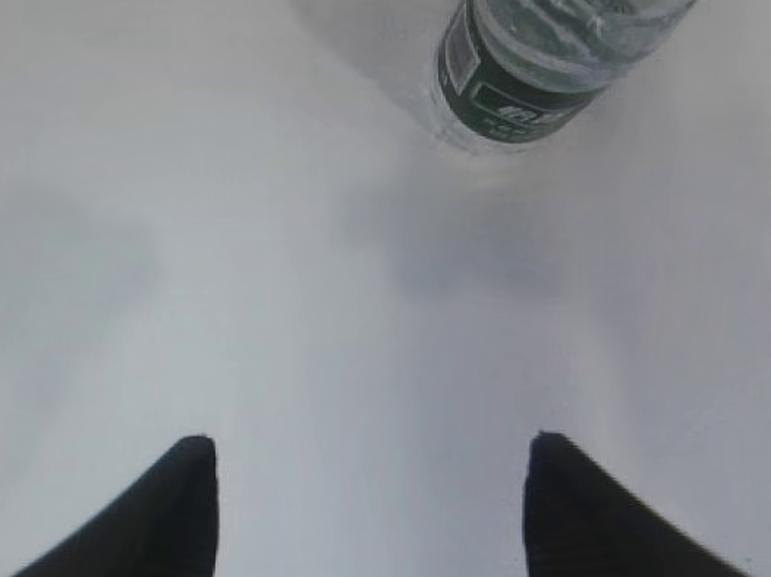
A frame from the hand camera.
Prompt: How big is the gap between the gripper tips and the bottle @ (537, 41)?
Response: Around 5.3 inches.

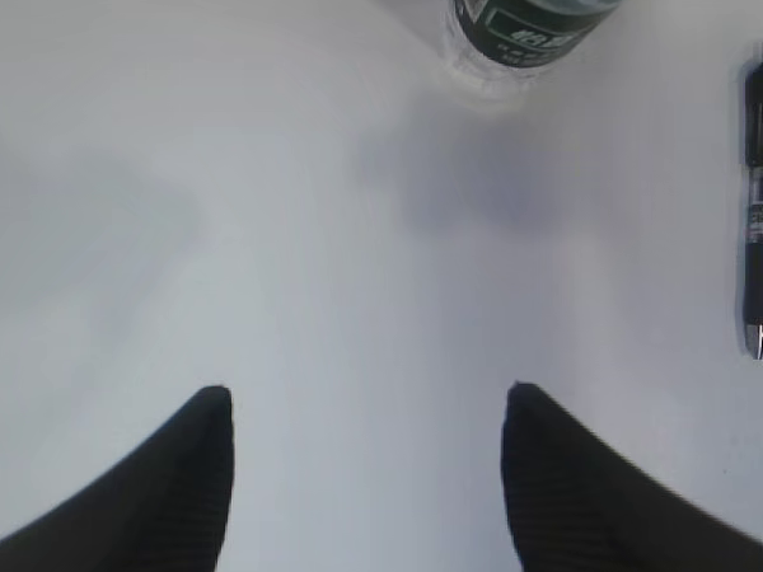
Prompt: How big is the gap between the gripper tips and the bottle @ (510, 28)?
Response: Around 6.3 inches.

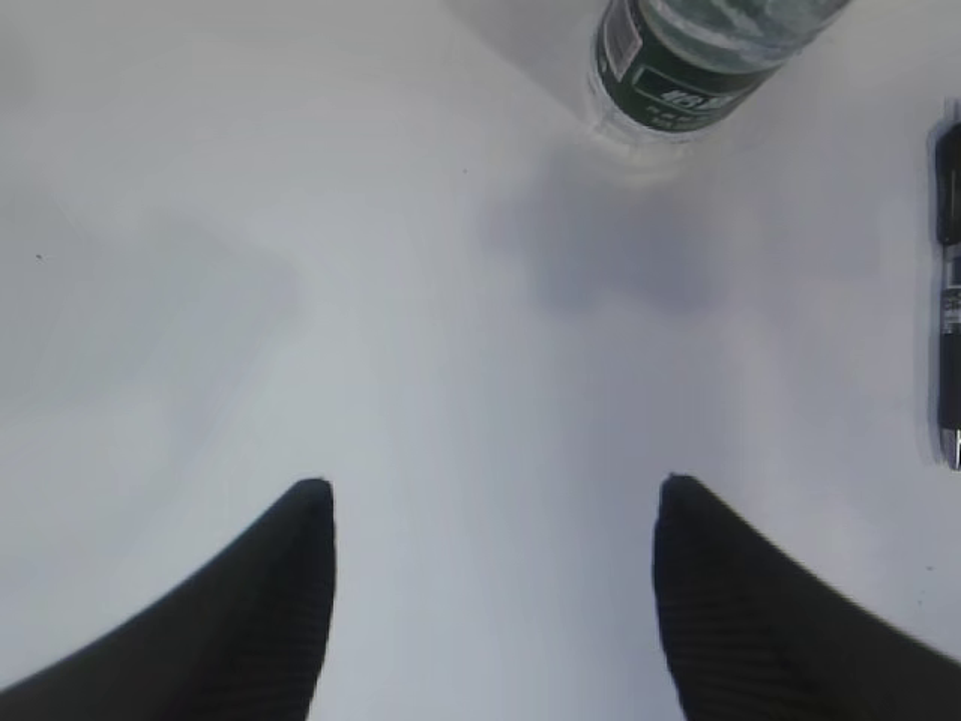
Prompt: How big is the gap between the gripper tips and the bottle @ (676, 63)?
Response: Around 5.9 inches.

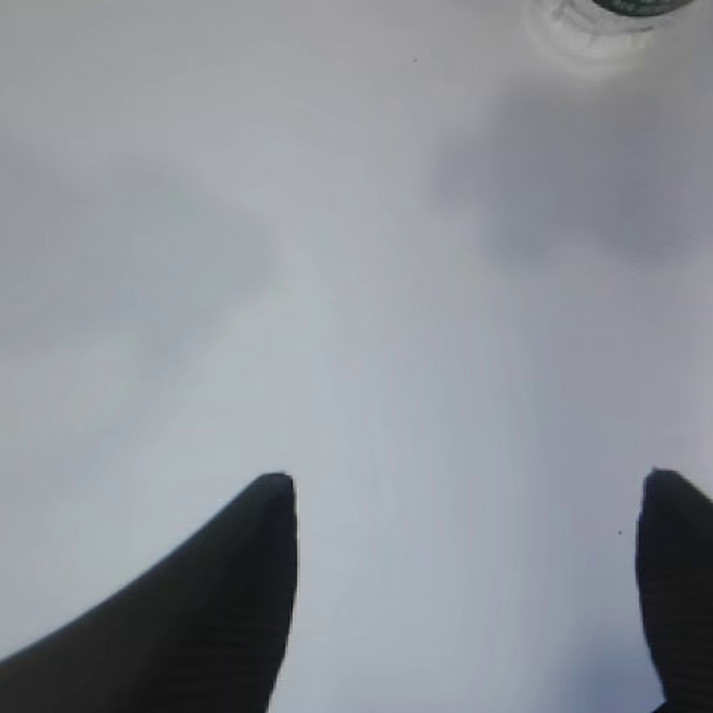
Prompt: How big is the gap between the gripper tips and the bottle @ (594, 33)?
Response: Around 8.6 inches.

